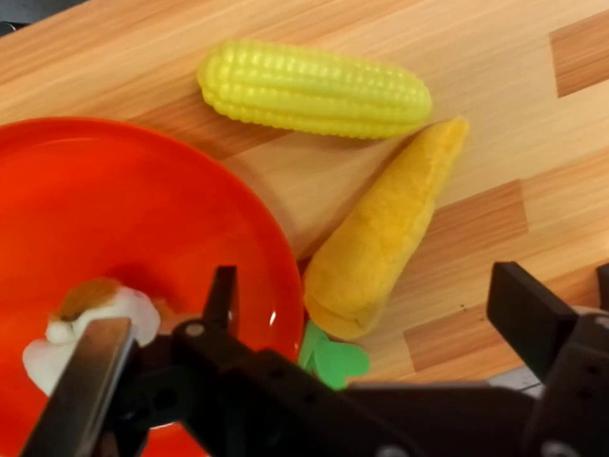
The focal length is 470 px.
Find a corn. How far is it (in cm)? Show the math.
Pixel: (283, 86)
Endpoints: (197, 73), (430, 108)
Size in the image = √((430 − 197)² + (108 − 73)²) = 236 px
Real size ≈ 9.0 cm
Depth = focal length × real size ÷ size in the image = 470 × 9.0 ÷ 236 = 17.9 cm
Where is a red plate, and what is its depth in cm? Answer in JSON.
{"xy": [60, 202], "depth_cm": 20.8}
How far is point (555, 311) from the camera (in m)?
0.127
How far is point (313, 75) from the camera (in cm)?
16.9
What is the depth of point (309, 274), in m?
0.215
